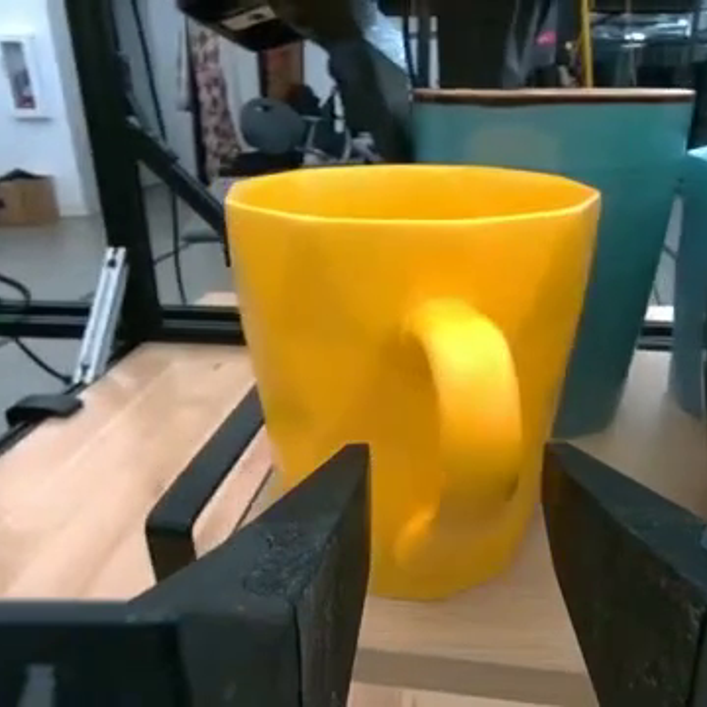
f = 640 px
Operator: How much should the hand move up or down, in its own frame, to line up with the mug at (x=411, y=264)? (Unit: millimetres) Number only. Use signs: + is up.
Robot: 31
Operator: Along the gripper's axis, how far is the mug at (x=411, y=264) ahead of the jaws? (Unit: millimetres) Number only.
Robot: 16
